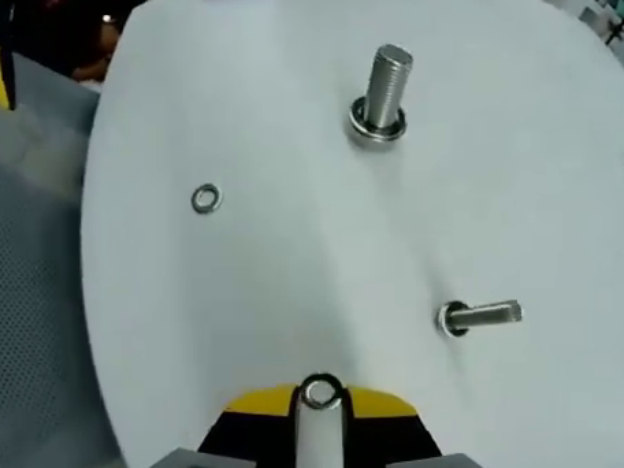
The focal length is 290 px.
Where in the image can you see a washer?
(307, 397)

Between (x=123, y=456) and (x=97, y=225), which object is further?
(x=97, y=225)

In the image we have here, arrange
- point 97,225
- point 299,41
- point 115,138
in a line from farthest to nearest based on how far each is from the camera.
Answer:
point 299,41
point 115,138
point 97,225

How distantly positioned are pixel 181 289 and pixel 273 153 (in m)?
0.098

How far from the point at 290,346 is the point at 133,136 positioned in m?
0.195

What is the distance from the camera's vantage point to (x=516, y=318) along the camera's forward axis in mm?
85

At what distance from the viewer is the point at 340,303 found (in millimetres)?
146

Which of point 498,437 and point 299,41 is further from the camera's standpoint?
point 299,41

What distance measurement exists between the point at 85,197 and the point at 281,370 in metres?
0.192

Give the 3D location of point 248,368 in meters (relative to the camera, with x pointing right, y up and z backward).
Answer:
(-0.033, -0.069, -0.136)

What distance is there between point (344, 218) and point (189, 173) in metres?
0.102

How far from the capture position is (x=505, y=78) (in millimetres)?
211

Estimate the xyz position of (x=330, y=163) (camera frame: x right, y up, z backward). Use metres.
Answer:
(0.011, 0.043, -0.173)

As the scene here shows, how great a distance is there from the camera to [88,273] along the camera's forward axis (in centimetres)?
15.4

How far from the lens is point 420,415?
0.410ft

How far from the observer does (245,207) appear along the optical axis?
0.165m

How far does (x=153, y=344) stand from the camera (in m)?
0.140

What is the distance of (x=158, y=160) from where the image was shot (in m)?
0.179
